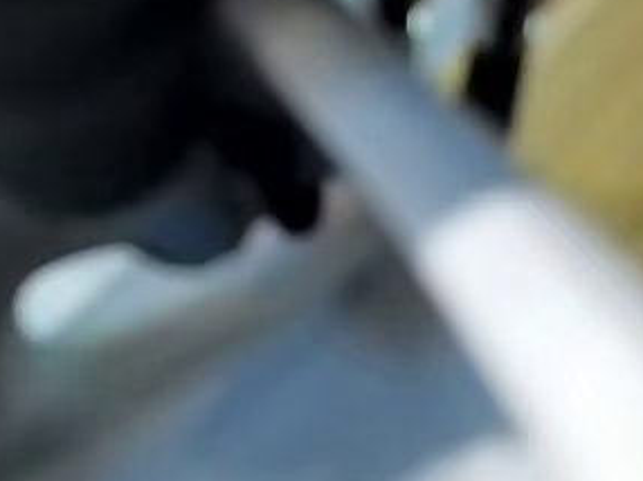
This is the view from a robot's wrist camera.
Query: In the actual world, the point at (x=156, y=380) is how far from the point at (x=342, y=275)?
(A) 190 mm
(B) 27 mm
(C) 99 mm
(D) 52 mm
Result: (D) 52 mm
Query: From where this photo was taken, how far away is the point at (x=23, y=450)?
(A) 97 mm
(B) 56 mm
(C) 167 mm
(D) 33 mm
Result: (C) 167 mm
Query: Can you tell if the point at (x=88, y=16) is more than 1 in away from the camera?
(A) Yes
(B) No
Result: (A) Yes
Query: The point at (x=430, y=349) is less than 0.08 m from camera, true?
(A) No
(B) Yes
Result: (A) No
